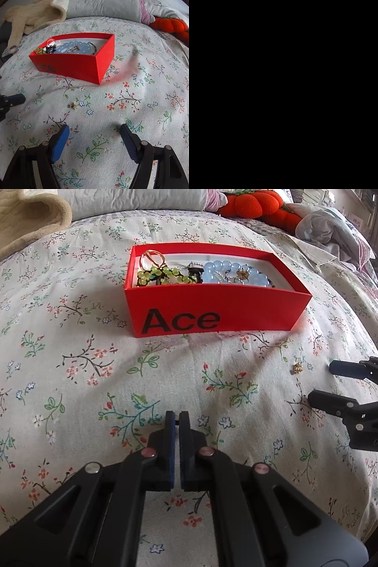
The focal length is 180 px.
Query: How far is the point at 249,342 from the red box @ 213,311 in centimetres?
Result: 4.8 centimeters
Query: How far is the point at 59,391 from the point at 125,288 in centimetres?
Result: 9.8 centimeters
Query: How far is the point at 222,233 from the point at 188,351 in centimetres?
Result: 38.2 centimeters
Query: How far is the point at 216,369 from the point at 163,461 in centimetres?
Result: 9.4 centimeters
